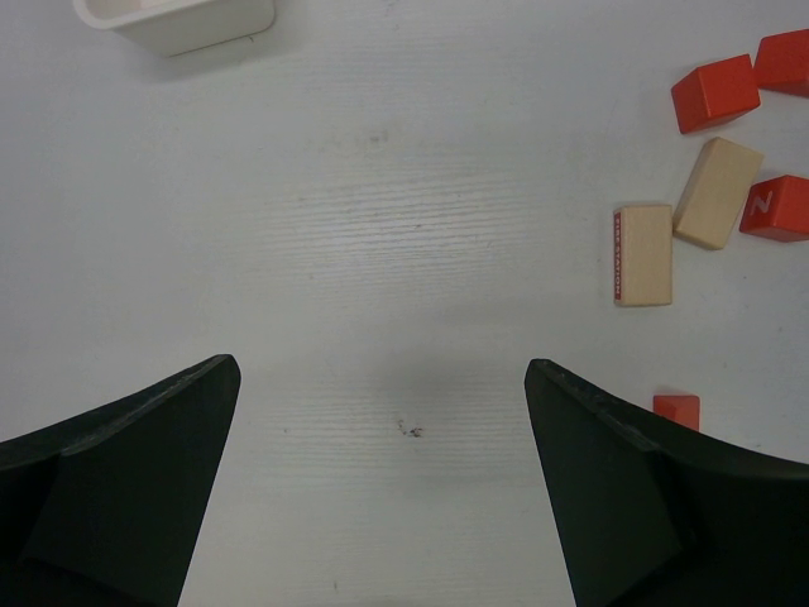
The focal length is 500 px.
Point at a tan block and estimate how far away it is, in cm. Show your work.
Pixel: (726, 170)
Edges: (694, 244), (736, 145)
Apparent size = sqrt((736 - 694)**2 + (244 - 145)**2) = 108 px
True size ~ 6.1 cm
Depth = focal length * true size / apparent size = 500 * 6.1 / 108 = 28.2 cm
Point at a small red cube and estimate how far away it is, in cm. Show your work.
Pixel: (721, 91)
Edges: (707, 64), (723, 123)
Apparent size = sqrt((723 - 707)**2 + (123 - 64)**2) = 61 px
True size ~ 3.3 cm
Depth = focal length * true size / apparent size = 500 * 3.3 / 61 = 27.0 cm
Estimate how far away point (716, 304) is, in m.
0.30
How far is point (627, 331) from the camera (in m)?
0.31
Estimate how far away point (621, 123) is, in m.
0.30
